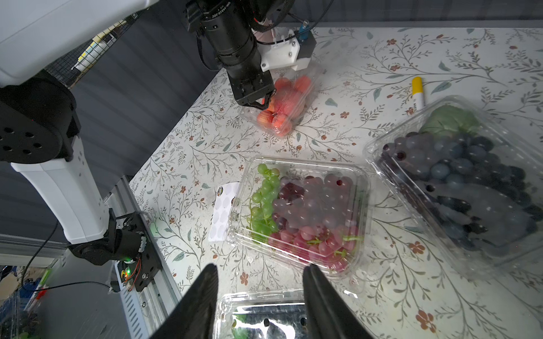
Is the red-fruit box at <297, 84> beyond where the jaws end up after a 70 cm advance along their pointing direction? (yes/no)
No.
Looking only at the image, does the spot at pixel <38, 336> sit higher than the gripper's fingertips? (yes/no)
No.
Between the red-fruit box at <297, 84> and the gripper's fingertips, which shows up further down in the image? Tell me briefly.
The gripper's fingertips are further down in the image.
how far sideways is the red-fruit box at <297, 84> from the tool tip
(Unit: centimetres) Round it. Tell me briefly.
Measured left/right from the fingertips, the red-fruit box at <297, 84> sits 7 cm to the right.
